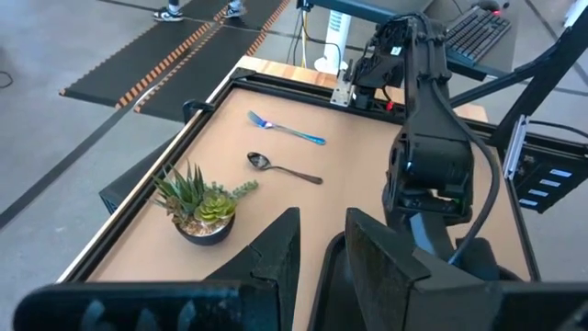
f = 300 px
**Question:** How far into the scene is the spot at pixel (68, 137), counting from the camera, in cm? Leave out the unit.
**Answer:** 203.5

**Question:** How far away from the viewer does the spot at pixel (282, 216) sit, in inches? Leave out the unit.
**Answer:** 3.8

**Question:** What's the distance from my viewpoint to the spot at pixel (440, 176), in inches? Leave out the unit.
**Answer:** 12.0

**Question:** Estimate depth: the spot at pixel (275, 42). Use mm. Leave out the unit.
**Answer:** 3251

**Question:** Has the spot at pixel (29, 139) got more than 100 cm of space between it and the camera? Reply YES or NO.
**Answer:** YES.

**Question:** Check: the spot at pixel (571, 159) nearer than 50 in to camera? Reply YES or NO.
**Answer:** YES.

